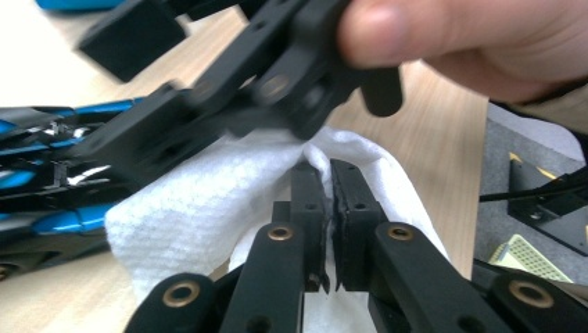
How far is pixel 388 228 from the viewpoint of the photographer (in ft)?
0.228

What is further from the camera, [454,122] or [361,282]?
[454,122]

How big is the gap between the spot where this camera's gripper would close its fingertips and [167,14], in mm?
96

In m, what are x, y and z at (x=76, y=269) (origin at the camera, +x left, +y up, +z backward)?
(0.088, -0.042, -0.121)

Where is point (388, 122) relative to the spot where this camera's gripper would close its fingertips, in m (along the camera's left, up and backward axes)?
(-0.058, 0.039, -0.101)

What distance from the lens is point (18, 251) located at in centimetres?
10.3

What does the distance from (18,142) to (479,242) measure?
3.871 ft

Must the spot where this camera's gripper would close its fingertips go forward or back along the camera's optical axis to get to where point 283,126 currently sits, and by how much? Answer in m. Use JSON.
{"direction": "back", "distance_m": 0.028}

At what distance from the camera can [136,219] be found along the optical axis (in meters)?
0.087

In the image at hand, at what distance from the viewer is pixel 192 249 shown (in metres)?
0.092

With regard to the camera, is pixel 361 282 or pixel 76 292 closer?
pixel 361 282

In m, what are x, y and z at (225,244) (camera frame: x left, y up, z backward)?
(0.023, -0.026, -0.099)

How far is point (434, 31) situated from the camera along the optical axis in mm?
74

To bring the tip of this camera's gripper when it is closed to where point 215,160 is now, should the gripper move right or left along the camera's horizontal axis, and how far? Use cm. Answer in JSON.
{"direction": "left", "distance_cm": 3.7}

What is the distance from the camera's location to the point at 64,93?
0.164 m

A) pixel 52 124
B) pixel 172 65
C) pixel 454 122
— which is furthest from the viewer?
pixel 454 122

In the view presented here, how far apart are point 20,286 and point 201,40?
0.571ft

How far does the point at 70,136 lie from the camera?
0.114 m

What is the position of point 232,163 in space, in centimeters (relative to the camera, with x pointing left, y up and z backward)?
(2.1, 0.1, -10.2)

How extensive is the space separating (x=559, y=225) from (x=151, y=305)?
1474 mm

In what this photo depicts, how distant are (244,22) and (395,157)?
158 millimetres

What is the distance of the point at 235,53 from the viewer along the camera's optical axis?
83 millimetres

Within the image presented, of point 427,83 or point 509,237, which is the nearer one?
point 427,83

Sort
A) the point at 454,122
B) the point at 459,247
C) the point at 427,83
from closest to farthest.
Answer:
1. the point at 459,247
2. the point at 454,122
3. the point at 427,83

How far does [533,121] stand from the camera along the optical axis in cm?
146.1

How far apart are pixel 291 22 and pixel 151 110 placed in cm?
4.6

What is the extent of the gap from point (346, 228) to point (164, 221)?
0.052 m
